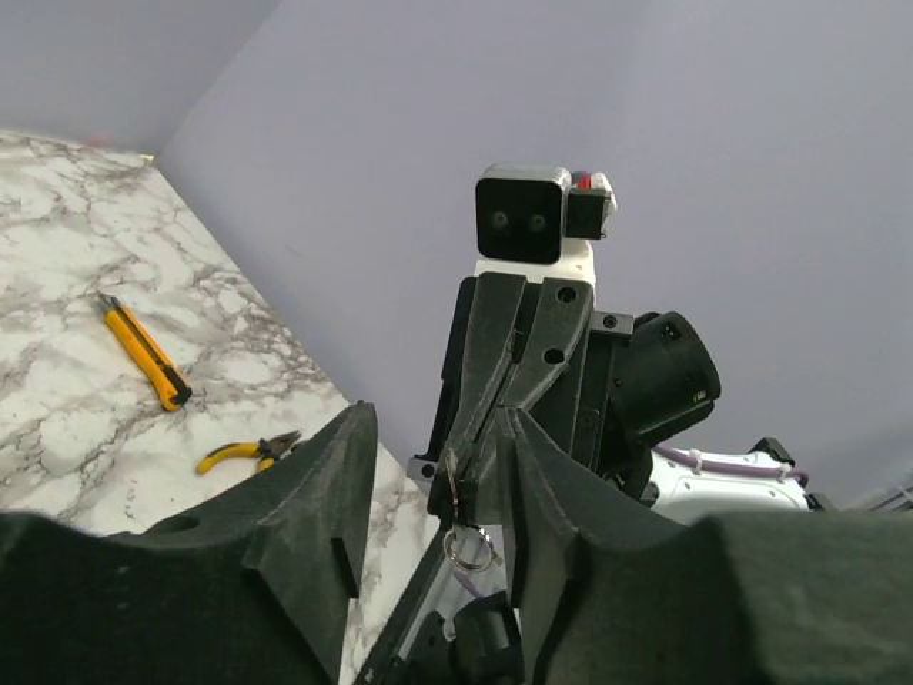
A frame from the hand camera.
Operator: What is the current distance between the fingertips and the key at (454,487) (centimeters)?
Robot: 2.2cm.
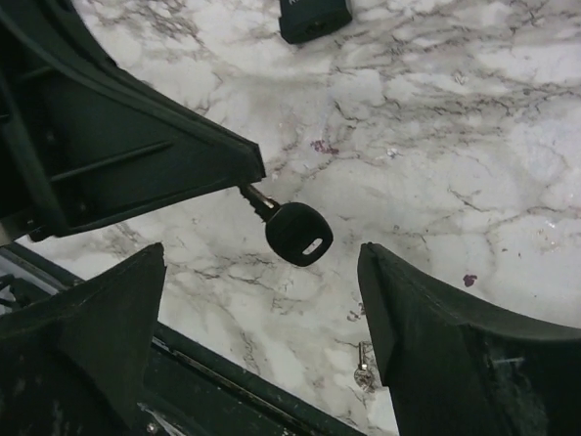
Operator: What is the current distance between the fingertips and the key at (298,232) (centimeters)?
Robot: 2.2cm.
